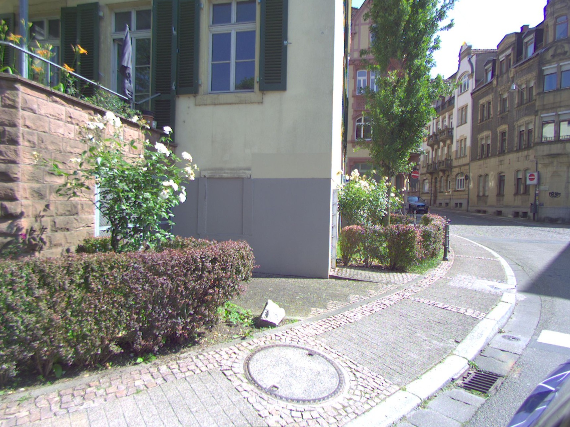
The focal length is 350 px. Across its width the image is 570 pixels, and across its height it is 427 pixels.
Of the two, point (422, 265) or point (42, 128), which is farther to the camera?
point (422, 265)

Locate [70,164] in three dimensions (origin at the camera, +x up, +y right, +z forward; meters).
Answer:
(0.55, -2.51, 4.00)

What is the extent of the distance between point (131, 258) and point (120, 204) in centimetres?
128

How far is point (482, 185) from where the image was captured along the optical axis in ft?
116

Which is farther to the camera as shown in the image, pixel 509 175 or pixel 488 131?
pixel 488 131

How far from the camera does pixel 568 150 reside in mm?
24764

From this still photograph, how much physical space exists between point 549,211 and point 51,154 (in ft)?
101

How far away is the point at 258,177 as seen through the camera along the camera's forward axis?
254 inches

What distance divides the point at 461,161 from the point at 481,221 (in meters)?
17.0

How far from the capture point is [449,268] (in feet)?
24.8

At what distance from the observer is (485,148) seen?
36.5 meters

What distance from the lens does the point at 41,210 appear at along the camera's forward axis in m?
3.75

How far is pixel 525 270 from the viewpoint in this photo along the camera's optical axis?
850cm

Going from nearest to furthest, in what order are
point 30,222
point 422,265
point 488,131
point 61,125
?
point 30,222 < point 61,125 < point 422,265 < point 488,131

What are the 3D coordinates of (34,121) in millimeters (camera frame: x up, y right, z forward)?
(947, -2696, 3649)

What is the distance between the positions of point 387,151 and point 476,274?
227 inches

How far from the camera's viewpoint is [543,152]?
2584cm

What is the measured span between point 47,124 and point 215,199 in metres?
3.19

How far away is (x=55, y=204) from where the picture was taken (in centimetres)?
394

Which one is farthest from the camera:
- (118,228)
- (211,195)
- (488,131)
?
(488,131)

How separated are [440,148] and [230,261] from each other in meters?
44.8

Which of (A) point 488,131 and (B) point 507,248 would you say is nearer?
(B) point 507,248

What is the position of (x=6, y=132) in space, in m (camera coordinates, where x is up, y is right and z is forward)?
(0.78, -2.82, 3.43)
